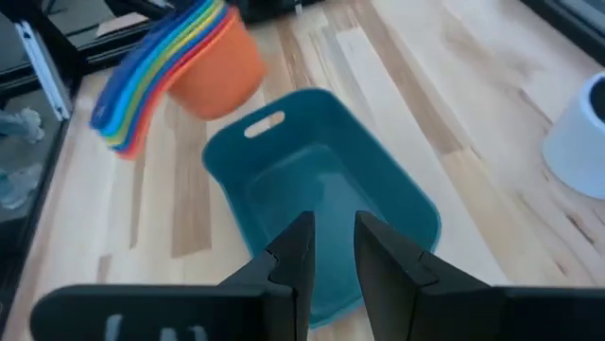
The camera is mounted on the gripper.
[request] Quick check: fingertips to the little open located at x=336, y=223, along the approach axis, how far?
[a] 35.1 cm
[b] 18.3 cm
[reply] [b]
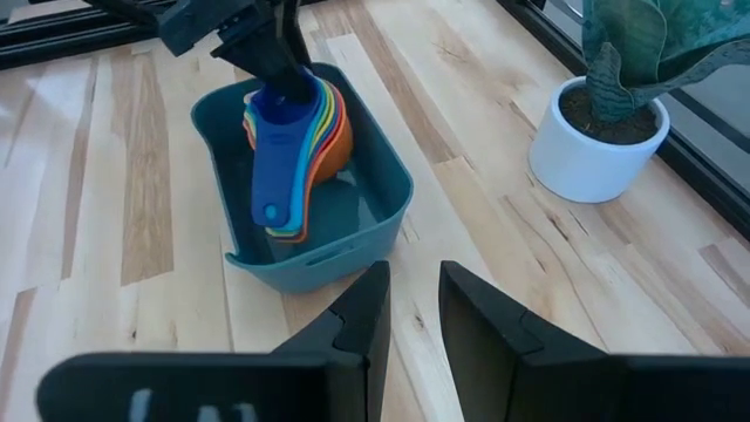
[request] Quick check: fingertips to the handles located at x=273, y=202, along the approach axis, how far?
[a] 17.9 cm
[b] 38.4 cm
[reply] [a]
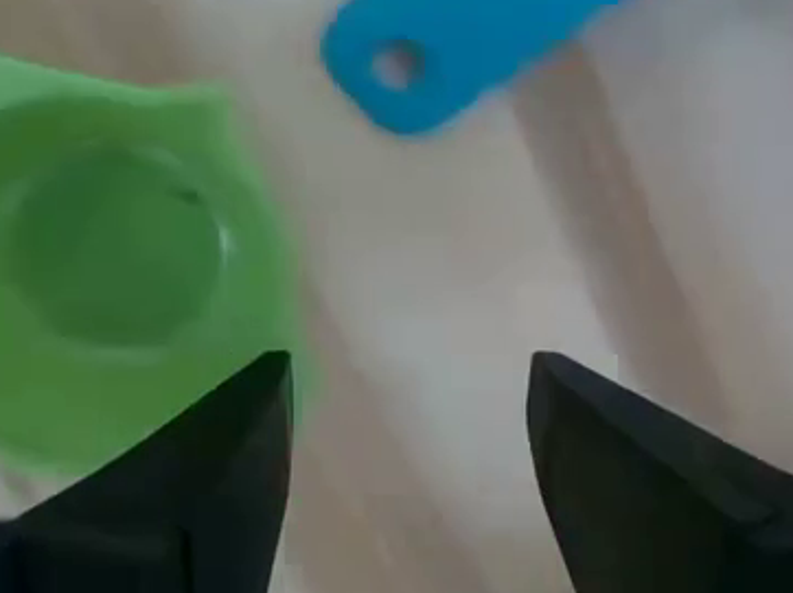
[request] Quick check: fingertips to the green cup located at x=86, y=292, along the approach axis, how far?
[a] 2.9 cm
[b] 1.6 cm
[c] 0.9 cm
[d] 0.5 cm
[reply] [a]
